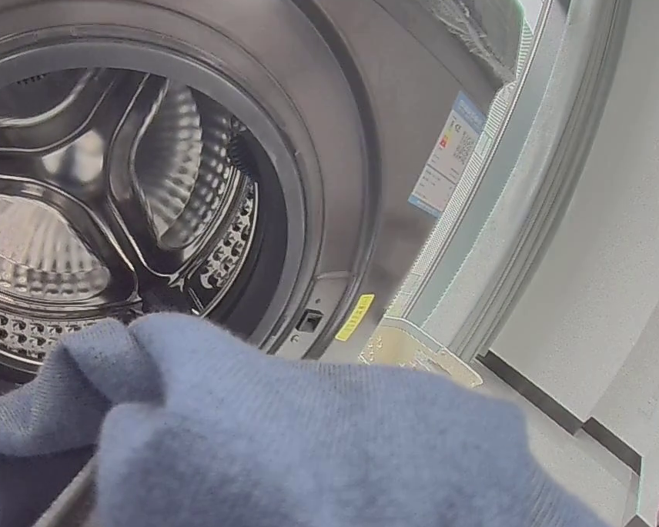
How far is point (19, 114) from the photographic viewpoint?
35.0 centimetres

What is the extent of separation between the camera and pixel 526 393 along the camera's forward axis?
226.1 cm

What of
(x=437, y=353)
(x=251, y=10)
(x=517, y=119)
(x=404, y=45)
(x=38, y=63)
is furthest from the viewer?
(x=517, y=119)

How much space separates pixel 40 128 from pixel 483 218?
1.929 m

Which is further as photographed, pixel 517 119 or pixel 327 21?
pixel 517 119

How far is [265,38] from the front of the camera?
0.225 m

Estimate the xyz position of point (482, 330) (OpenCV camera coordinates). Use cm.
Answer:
(78.3, 34.6, 210.0)

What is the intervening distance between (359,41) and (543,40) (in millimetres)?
2120

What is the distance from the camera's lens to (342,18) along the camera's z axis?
0.797ft

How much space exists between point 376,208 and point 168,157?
1.098ft

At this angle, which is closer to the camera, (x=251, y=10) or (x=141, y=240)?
(x=251, y=10)

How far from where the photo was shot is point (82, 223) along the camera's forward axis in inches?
18.25

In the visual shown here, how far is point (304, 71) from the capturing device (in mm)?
253

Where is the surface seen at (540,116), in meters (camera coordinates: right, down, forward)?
(1.002, -0.621, 1.753)

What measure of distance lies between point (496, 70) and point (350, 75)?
0.178 metres

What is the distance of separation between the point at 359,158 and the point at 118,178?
33.5 cm

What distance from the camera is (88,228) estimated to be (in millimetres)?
473

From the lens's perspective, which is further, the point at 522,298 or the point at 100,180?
the point at 522,298

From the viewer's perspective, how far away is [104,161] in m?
0.442

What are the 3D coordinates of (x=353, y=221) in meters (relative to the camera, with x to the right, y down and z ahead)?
(0.021, -0.035, 0.347)

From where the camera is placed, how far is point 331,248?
35.0 centimetres

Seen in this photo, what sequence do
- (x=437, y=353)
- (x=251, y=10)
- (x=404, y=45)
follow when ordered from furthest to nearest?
(x=437, y=353), (x=404, y=45), (x=251, y=10)

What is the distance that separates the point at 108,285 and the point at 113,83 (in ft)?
0.996
